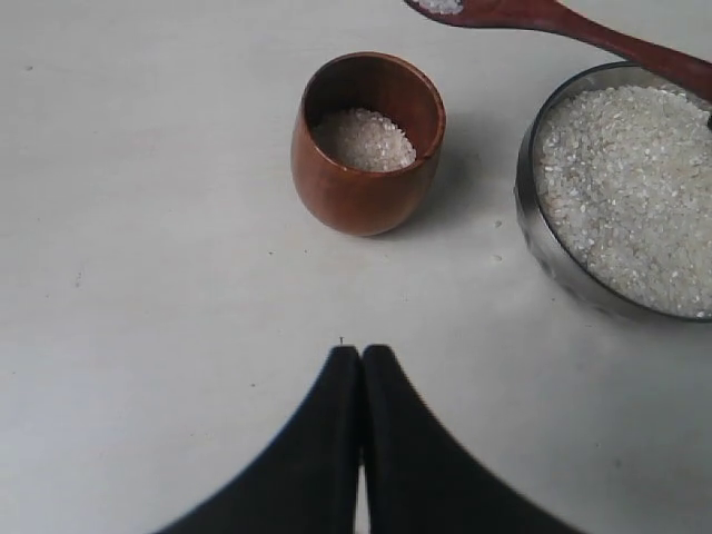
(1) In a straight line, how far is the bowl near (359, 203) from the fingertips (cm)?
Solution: Looks like 14.6 centimetres.
